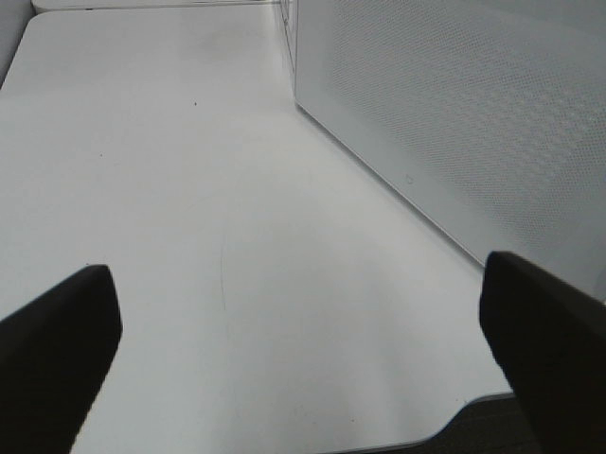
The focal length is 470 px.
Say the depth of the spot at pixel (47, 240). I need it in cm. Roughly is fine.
42 centimeters
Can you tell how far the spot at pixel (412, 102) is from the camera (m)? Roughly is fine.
0.39 meters
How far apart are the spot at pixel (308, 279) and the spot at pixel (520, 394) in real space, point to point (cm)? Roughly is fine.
30 centimeters
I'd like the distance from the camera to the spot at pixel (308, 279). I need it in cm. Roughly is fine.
40 centimeters
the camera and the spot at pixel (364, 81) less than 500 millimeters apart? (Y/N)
Y
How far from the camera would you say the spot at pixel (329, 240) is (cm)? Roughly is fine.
43 centimeters
